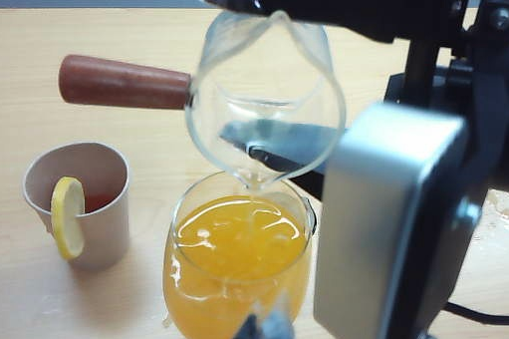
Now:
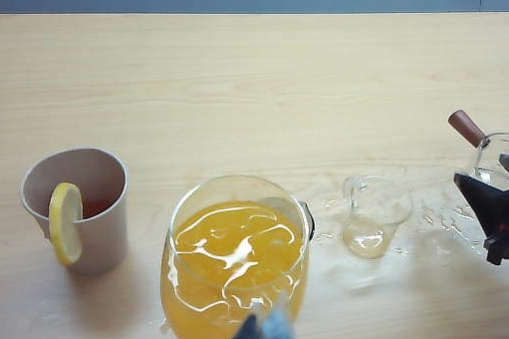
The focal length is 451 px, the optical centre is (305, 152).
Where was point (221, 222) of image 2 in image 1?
[224, 216]
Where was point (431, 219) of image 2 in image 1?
hidden
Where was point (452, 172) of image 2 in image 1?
hidden
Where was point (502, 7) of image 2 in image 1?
hidden
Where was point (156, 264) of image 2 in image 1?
[158, 259]
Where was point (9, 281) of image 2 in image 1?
[11, 275]
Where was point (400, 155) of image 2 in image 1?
hidden
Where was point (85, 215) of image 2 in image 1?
[87, 210]
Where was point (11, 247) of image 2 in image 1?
[13, 242]
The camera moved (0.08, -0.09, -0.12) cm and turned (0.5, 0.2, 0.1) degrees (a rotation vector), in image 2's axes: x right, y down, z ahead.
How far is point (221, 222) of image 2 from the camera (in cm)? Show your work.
Same point in image 1: (224, 216)
Lens distortion: small
With the camera's turn undone = (224, 216) rotated by (-0.5, -0.2, -0.1) degrees = (222, 220)
Shift in y = 220 - 222 = -2 px, too small to triangulate
Depth by eye: about 24.1 cm
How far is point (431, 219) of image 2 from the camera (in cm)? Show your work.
Same point in image 1: hidden, so can't triangulate
Depth by eye: about 49.2 cm
